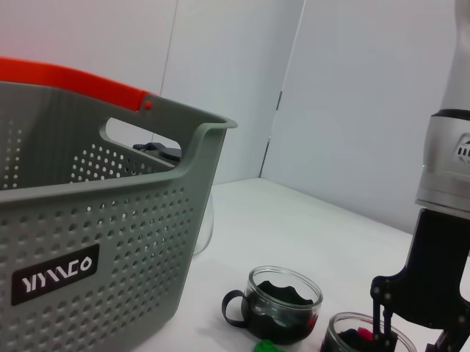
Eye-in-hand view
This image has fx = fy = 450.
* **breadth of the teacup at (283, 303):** 72mm.
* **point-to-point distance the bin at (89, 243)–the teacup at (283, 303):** 202mm.
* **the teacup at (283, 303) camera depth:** 406mm.
